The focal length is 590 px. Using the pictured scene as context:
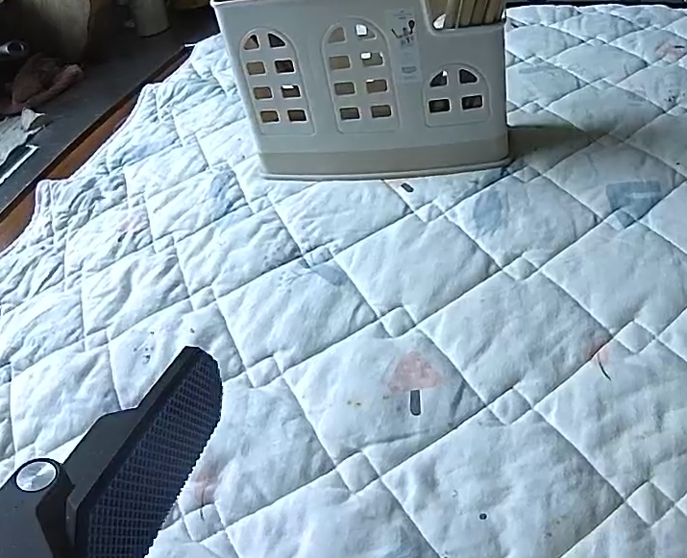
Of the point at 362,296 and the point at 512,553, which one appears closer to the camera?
the point at 512,553

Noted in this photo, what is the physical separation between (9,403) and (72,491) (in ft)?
1.022

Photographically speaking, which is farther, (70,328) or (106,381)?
(70,328)

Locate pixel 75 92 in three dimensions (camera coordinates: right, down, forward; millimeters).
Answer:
(-405, -253, 780)

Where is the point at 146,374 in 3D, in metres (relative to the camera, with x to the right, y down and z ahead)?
(-0.113, 0.056, 0.323)

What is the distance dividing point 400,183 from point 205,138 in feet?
0.711

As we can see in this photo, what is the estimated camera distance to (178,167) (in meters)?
0.495

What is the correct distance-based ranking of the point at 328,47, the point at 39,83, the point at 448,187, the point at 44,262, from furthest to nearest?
the point at 39,83, the point at 44,262, the point at 448,187, the point at 328,47

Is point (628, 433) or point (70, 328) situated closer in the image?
point (628, 433)

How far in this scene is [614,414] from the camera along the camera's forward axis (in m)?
0.243

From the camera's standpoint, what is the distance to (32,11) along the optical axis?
2.657 ft

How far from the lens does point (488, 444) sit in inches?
9.85

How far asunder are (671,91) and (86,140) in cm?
60.1

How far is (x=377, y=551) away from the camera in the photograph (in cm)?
22.4

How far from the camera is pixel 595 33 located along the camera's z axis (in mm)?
538

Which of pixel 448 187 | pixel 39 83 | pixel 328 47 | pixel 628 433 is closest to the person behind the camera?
pixel 628 433

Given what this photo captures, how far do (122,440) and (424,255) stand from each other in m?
0.279

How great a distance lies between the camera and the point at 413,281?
1.094 ft

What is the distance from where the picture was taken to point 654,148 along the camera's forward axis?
0.378 m

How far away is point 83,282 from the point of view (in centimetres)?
40.7

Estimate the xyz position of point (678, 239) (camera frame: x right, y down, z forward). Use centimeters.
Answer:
(19.6, -1.9, 30.9)

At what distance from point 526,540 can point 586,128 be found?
32.2 centimetres

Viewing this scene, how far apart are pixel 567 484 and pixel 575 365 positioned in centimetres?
6.5
